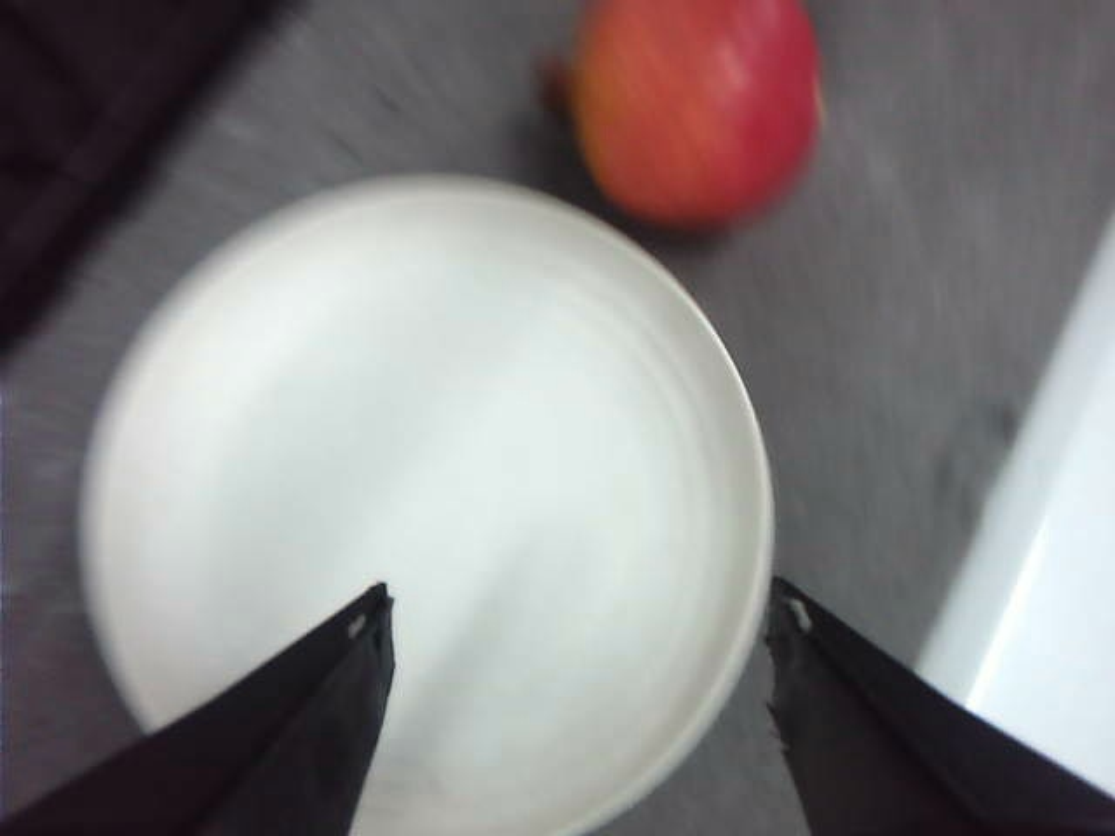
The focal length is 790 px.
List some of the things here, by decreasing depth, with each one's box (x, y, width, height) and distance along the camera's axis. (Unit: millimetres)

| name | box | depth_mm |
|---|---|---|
| black object | [0, 0, 280, 348] | 277 |
| white plate | [82, 178, 690, 658] | 274 |
| red pomegranate | [568, 0, 253, 228] | 231 |

